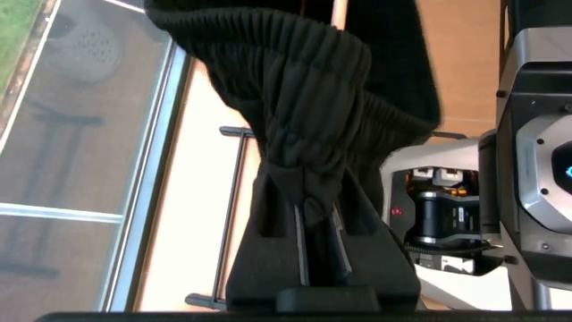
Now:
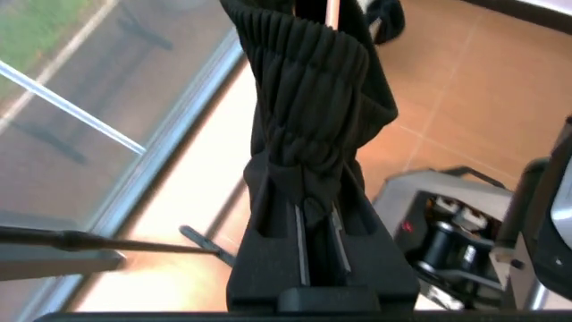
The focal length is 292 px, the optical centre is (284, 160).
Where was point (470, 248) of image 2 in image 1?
[460, 209]
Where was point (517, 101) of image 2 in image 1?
[450, 49]
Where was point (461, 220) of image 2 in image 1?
[440, 181]
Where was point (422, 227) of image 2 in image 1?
[411, 207]
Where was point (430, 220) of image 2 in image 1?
[414, 193]
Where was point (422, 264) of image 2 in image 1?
[422, 239]
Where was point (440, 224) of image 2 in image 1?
[424, 194]
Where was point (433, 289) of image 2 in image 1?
[442, 258]
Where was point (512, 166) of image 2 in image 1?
[468, 112]
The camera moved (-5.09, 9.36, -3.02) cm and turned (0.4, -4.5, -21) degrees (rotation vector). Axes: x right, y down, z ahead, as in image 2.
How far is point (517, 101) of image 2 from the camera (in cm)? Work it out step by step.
Same point in image 1: (450, 49)
Lens distortion: small
With the camera's turn undone = (450, 49) rotated by (-0.4, 4.5, 21) degrees = (512, 120)
Shift in y = 120 - 101 = 19 px
Pixels from centre = 120 - 160 = -40 px
Depth = (focal length * move down - pixels from centre * move ahead) / shift = (292 * 9.36 - (-40) * (-3.02)) / 19 = (2733.12 - 120.8) / 19 = 2612.32 / 19 = 137.5 cm
